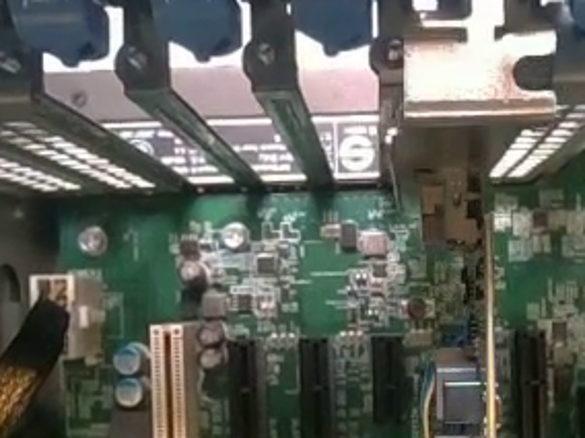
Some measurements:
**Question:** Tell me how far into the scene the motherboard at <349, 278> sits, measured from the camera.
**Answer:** From where the picture was taken, the motherboard at <349, 278> is about 23.7cm away.

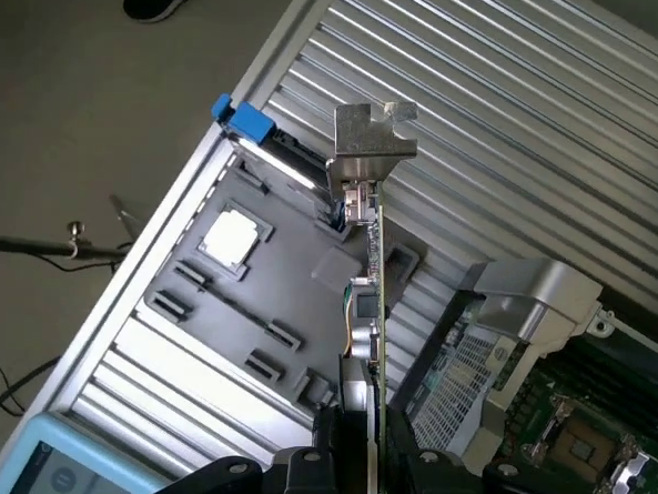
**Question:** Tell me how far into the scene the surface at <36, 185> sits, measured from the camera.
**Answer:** From where the picture was taken, the surface at <36, 185> is about 132.9cm away.

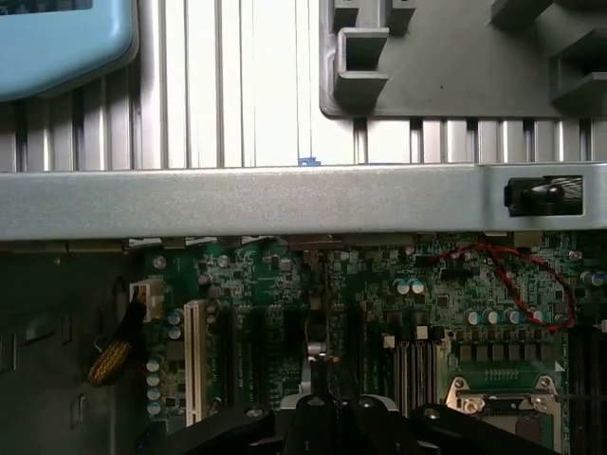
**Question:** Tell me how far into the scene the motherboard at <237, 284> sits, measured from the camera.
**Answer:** From where the picture was taken, the motherboard at <237, 284> is about 24.2cm away.

